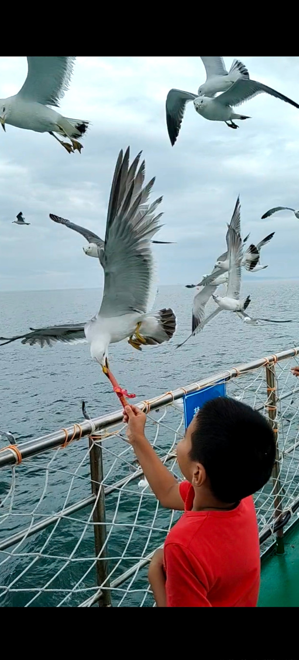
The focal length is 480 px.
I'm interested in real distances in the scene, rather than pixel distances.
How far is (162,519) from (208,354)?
499 inches

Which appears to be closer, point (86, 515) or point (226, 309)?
point (86, 515)

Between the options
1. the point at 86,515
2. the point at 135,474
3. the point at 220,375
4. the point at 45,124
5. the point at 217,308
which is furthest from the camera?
the point at 217,308

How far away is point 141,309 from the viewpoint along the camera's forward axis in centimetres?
199

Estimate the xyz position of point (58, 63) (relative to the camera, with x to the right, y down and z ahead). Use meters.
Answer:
(-0.44, -1.29, 2.31)

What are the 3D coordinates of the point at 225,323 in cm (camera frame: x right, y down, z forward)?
(392, -34, 2450)

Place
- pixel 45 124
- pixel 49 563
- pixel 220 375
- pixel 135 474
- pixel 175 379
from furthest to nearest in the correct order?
pixel 175 379 → pixel 49 563 → pixel 45 124 → pixel 220 375 → pixel 135 474

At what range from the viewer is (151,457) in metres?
0.88

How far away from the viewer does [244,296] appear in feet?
16.7

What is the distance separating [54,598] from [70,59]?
2.74 m

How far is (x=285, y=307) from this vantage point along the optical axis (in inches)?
1038

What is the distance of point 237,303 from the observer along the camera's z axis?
15.2 feet

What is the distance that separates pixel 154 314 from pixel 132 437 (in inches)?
47.5

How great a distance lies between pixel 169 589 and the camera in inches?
24.8

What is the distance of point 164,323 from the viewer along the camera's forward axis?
2061 mm

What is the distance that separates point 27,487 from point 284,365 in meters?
4.16

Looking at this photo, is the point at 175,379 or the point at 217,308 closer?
the point at 217,308

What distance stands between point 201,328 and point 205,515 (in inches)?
155

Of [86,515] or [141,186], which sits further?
[86,515]

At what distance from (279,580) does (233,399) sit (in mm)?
964

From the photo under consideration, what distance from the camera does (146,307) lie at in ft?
6.49

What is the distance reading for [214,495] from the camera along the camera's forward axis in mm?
670

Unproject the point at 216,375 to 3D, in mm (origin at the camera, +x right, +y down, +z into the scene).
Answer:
(191, 130, 1351)
